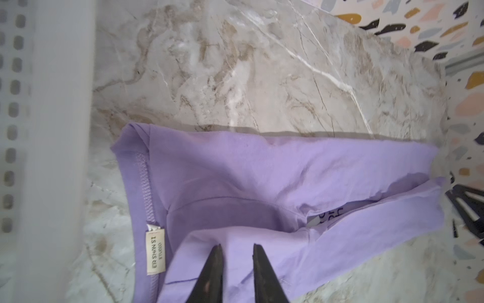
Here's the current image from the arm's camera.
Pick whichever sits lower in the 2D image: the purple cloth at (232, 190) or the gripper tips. the gripper tips
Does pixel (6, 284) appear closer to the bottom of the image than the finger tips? yes
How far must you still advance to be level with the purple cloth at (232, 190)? around 9.5 centimetres
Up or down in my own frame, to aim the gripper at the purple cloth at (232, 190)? down
